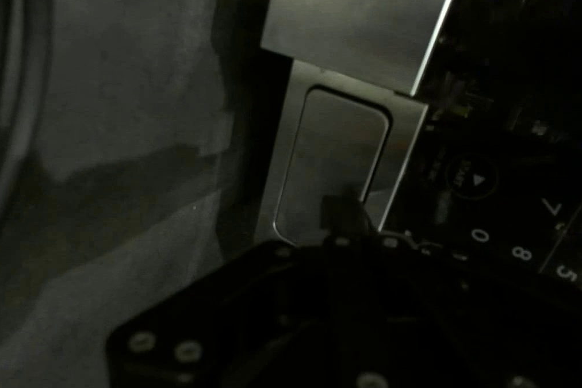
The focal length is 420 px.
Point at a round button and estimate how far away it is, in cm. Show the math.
Position in the image: (471, 174)
Edges: (471, 154), (471, 199)
Apparent span = 199 - 154 = 45 px
Real span: about 1.5 cm
Distance = focal length * real span / apparent span = 420 * 1.5 / 45 = 14.0 cm
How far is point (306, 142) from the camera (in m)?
0.156
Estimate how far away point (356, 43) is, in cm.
11.9
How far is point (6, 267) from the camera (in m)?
0.117
